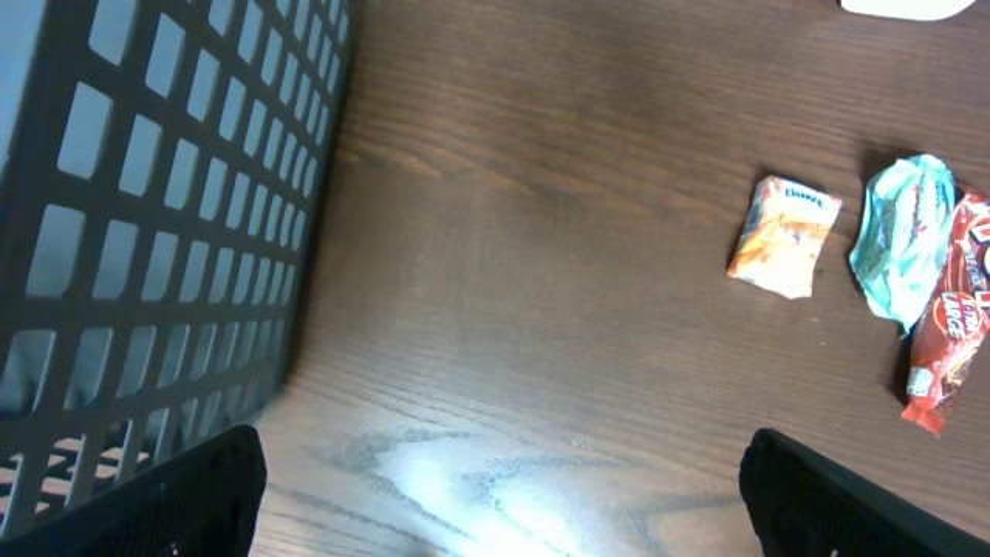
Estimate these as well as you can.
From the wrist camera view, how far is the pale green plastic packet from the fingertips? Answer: 14.1 inches
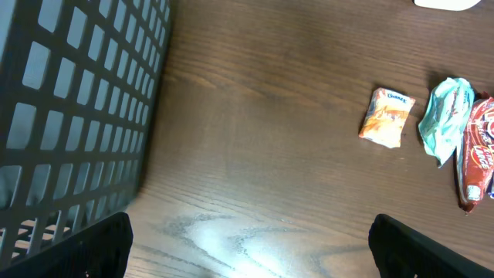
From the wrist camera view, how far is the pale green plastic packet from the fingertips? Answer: 13.9 inches
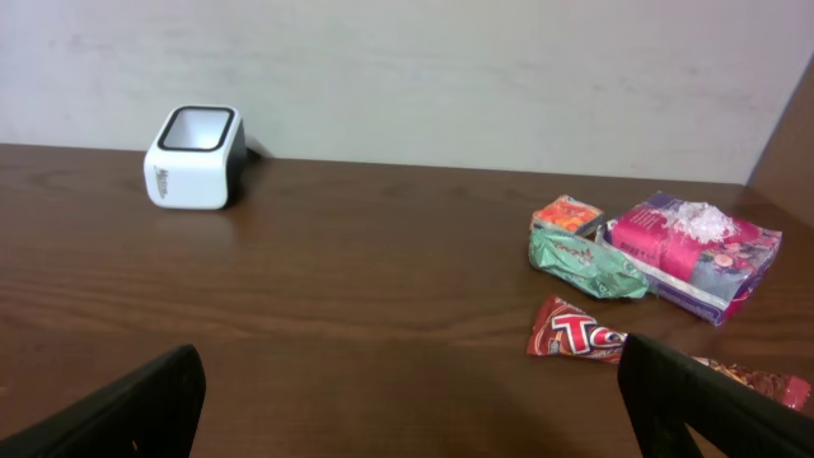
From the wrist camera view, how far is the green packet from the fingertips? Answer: 13.2 inches
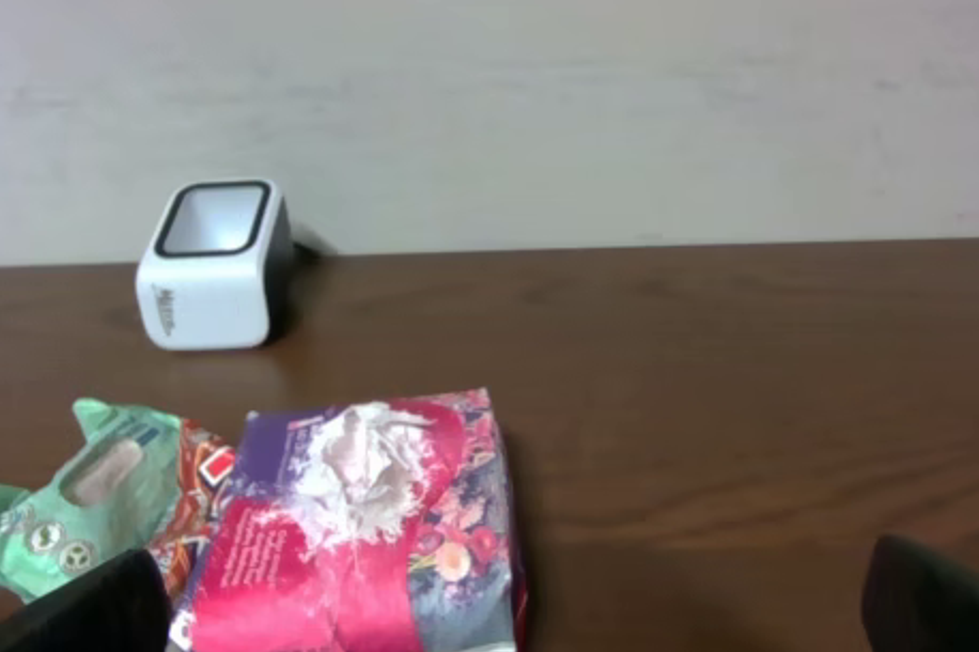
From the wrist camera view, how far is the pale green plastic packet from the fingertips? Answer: 10.7 inches
